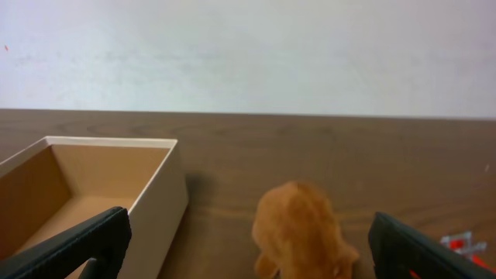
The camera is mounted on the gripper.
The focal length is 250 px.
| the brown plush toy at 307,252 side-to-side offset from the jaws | right by 2.0 in |
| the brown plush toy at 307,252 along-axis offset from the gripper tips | 3.2 in |
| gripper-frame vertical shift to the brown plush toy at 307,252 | down by 4.1 in |
